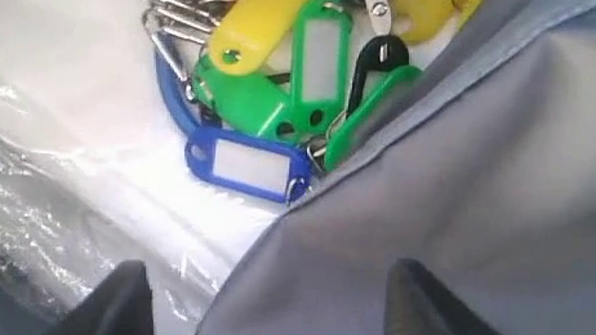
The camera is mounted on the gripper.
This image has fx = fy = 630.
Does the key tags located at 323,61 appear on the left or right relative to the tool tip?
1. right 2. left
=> 1.
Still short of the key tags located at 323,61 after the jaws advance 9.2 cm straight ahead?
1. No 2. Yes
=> 2.
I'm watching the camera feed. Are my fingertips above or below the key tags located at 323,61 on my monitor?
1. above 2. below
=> 2.
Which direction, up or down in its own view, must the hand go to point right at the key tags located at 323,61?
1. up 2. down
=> 1.
